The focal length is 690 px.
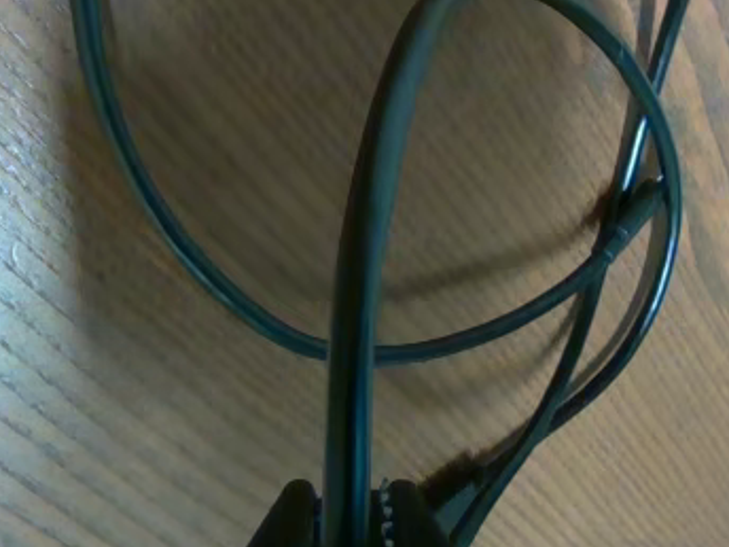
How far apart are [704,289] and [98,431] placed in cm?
18.1

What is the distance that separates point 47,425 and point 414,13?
4.63 inches

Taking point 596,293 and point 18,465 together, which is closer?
point 18,465

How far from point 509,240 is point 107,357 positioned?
10.3 centimetres

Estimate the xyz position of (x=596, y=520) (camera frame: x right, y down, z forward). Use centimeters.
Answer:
(7.7, 8.2, 22.9)

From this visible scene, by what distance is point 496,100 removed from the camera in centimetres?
16.7

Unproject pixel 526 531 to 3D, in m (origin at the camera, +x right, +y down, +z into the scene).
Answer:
(0.051, 0.081, 0.216)

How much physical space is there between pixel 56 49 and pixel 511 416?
0.149 meters

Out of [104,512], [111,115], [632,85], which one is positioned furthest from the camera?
[632,85]

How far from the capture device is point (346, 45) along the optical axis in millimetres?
147

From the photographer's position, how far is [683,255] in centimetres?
20.8

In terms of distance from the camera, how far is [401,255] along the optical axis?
6.60 inches

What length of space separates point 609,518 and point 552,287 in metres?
0.094

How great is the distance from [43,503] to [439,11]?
0.138 meters

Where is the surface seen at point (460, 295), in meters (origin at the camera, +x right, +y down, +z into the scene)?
(0.025, 0.006, 0.179)

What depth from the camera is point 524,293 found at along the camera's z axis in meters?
0.188

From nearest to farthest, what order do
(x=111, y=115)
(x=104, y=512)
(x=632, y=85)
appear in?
(x=111, y=115) < (x=104, y=512) < (x=632, y=85)

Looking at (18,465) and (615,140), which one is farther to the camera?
(615,140)

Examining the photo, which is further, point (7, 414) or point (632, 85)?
point (632, 85)

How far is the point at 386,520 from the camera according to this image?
0.082 m

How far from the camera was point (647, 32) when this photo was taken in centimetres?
18.0

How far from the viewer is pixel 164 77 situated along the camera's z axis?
0.439ft

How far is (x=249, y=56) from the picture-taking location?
0.457 ft
